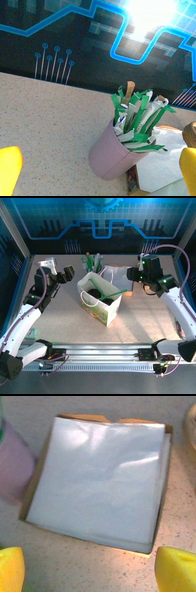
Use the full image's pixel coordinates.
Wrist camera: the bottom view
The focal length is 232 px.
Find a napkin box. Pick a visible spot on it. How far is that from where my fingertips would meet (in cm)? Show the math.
Where the fingertips would meet: at (89, 559), depth ≈ 9.3 cm
Napkin box: at (100, 483), depth ≈ 39.0 cm
Forward = object depth - fingertip depth = 39.0 - 9.3 = 29.7 cm
Right of the fingertips ≈ 2.2 cm
Down from the fingertips ≈ -1.8 cm
Distance = √(forward² + right² + down²) = √(29.7² + 2.2² + (-1.8)²) = 29.8 cm
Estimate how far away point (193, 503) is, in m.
0.375
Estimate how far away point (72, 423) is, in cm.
43.1
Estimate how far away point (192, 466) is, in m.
0.401
